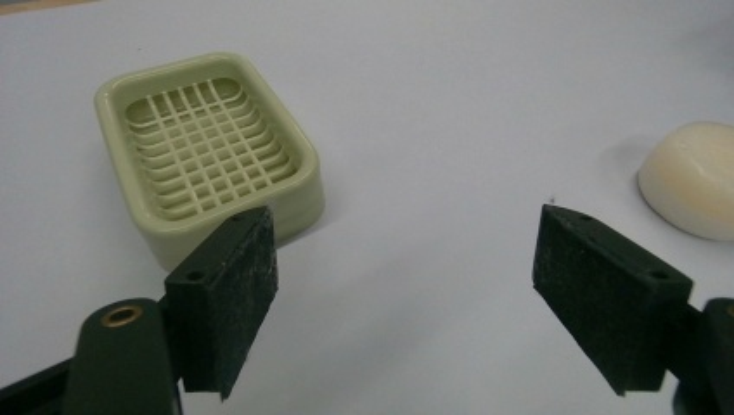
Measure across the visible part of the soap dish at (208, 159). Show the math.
Physical size ≈ 8.4 cm
Edges: (120, 179), (301, 133)
Size in pixels = √((301 − 120)² + (179 − 133)²) = 187 px
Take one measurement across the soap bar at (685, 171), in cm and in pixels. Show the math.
Physical size ≈ 5.9 cm
Edges: (685, 125), (685, 230)
Size in pixels = 230 − 125 = 105 px
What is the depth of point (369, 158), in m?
0.226
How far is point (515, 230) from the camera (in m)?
0.200
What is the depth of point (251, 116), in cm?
21.8
